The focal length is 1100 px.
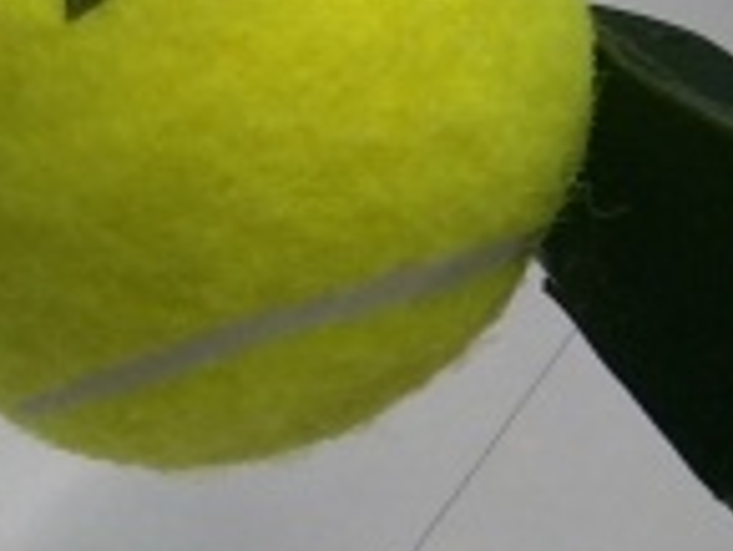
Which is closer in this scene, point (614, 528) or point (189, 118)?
point (189, 118)

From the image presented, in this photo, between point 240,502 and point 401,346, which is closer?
point 401,346

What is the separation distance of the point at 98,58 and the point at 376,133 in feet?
0.07

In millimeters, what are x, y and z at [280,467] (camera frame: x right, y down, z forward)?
(-18, 39, 233)

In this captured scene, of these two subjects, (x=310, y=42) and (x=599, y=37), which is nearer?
(x=310, y=42)

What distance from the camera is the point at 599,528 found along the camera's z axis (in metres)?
0.26

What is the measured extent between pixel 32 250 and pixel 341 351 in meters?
0.02

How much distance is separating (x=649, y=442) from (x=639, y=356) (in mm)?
177

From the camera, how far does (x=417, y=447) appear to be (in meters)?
0.25

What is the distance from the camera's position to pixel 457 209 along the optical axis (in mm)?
83

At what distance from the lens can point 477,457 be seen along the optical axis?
0.832 feet

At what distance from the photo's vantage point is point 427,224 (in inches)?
3.21

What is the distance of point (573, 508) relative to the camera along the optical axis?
0.26m

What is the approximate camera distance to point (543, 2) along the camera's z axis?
0.09m

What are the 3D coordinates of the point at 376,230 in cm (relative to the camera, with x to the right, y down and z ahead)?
(0.0, -0.3, 7.9)

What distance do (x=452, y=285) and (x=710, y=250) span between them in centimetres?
2.2

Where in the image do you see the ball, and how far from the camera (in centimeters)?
[179,63], 7.2 centimeters

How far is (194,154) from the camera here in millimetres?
73
